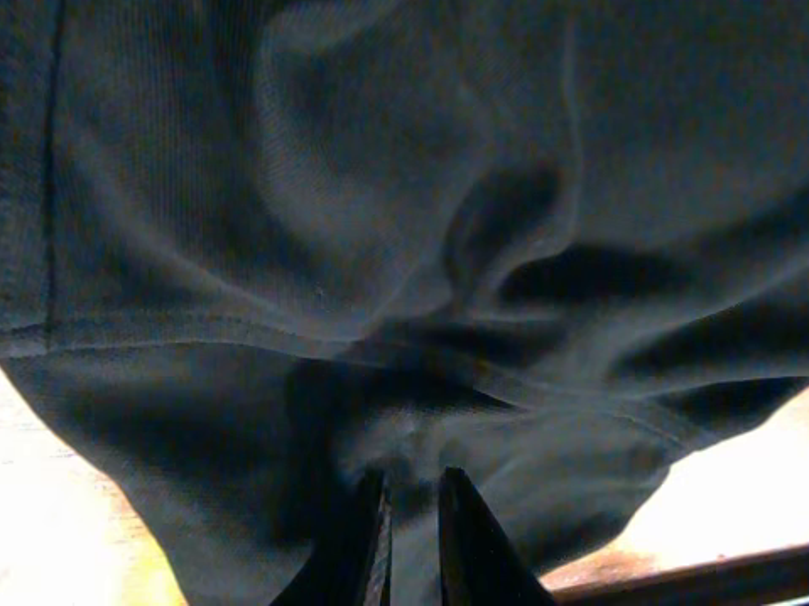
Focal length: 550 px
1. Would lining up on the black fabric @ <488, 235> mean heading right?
Yes
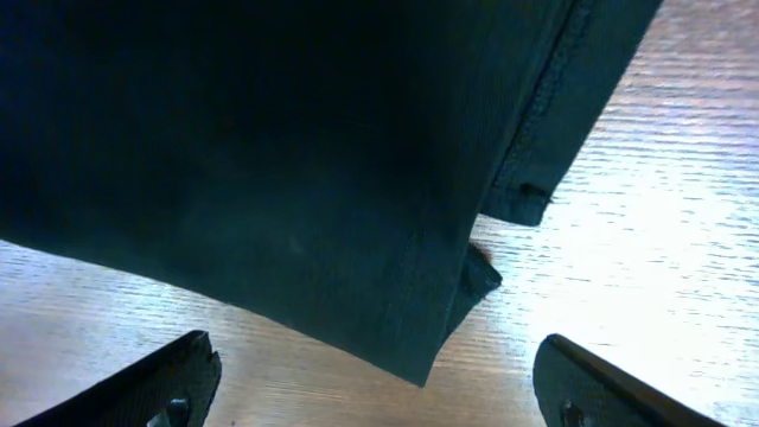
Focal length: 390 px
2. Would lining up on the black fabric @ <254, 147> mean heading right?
No
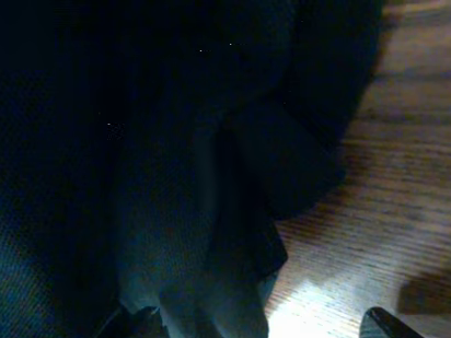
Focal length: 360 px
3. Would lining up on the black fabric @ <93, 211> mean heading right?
No
